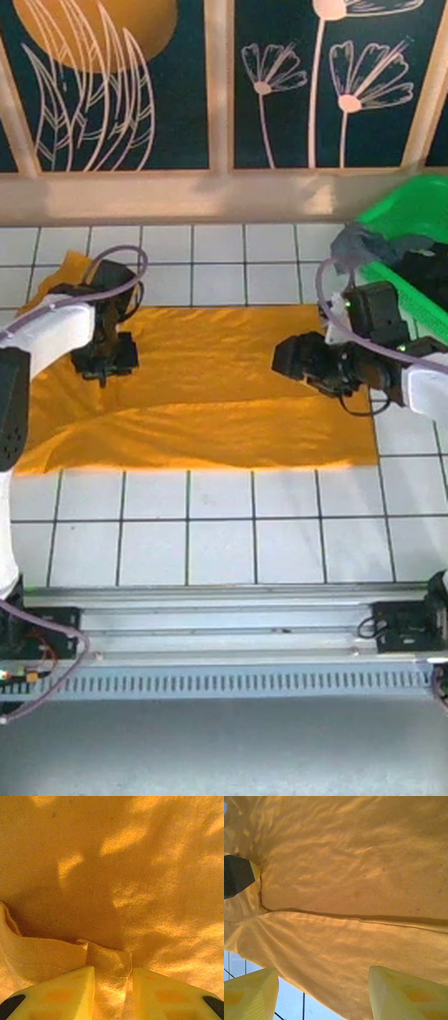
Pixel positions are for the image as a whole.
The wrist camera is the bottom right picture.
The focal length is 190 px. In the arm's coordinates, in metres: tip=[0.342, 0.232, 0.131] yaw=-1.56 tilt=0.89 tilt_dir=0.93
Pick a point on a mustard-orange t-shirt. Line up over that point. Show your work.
Mustard-orange t-shirt: at (358, 861)
Going straight down, the gripper lands at: (409, 944)
Offset right in the picture ≈ -0.050 m
Offset up in the picture ≈ 0.086 m
Picture right, in the arm's axes = (cos(yaw), sin(yaw)) = (cos(-1.56), sin(-1.56)) = (0.011, -1.000)
Picture up, in the arm's axes = (-sin(yaw), cos(yaw)) = (1.000, 0.011)
Move = offset right × picture right + offset up × picture up = -0.050 × (0.011, -1.000) + 0.086 × (1.000, 0.011) = (0.085, 0.051) m
Goal = tip + move = (0.342, 0.232) + (0.085, 0.051) = (0.427, 0.283) m
Distance to move = √(0.085² + 0.051²) = 0.099 m
Already lined up (within 0.02 m)? 0.099 ≥ 0.02, so no
